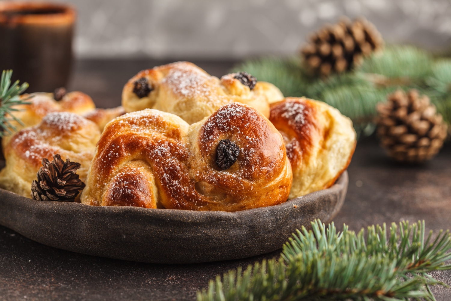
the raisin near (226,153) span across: 10 mm
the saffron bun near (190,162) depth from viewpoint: 305 mm
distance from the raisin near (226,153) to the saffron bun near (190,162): 18 mm
